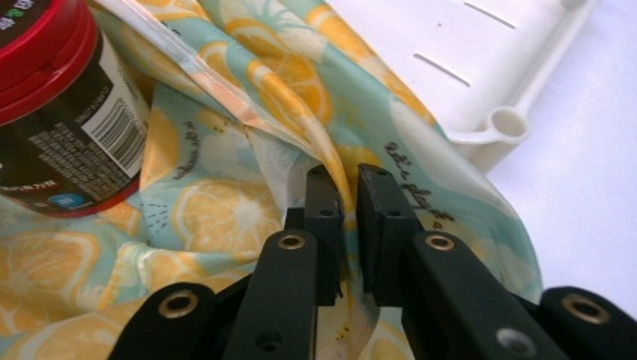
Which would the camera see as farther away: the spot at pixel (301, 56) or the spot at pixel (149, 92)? The spot at pixel (149, 92).
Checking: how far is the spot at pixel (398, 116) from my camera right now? Approximately 9.2 centimeters.
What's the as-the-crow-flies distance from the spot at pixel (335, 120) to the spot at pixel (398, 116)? Approximately 2.0 centimeters.
